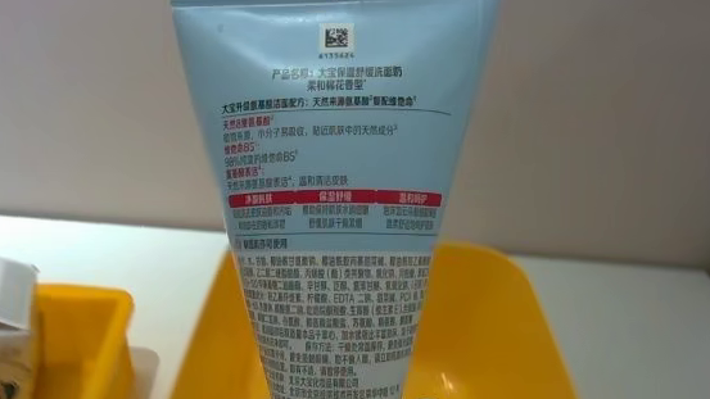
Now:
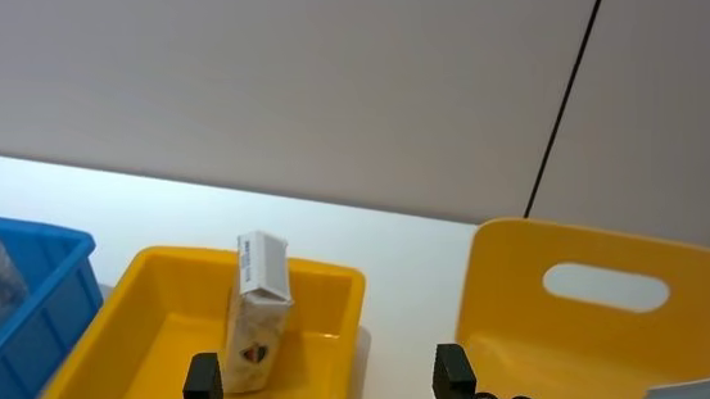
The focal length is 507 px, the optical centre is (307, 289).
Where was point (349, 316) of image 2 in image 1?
[111, 341]
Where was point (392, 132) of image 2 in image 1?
[180, 151]
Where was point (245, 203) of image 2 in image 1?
[36, 231]
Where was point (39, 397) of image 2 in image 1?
out of view
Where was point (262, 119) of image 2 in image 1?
[43, 141]
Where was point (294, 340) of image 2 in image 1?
[72, 372]
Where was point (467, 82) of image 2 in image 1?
hidden
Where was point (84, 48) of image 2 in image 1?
out of view
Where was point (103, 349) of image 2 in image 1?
out of view
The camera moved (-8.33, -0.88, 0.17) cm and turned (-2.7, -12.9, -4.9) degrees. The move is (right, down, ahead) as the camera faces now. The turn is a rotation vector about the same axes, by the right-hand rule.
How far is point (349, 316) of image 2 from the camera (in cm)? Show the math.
In image 1: (111, 341)
Lens distortion: small
Corrected for the turn = (111, 341) rotated by (2.7, 12.9, 4.9) degrees = (231, 303)
Disparity in x = 231 - 349 = -118 px
Pixels from centre = 231 - 307 = -76 px
Depth = (focal length · move right - pixels from centre · move ahead) / disparity = (507 · (-8.33) - (-76) · 0.17) / (-118) = (-4223.31 - (-12.92)) / (-118) = -4210.39 / (-118) = 35.7 cm
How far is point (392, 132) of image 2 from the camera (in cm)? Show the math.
In image 1: (180, 151)
Lens distortion: small
Corrected for the turn = (180, 151) rotated by (2.7, 12.9, 4.9) degrees = (309, 124)
Disparity in x = 309 - 392 = -83 px
Pixels from centre = 309 - 307 = 2 px
Depth = (focal length · move right - pixels from centre · move ahead) / disparity = (507 · (-8.33) - 2 · 0.17) / (-83) = (-4223.31 - 0.34) / (-83) = -4223.65 / (-83) = 50.9 cm
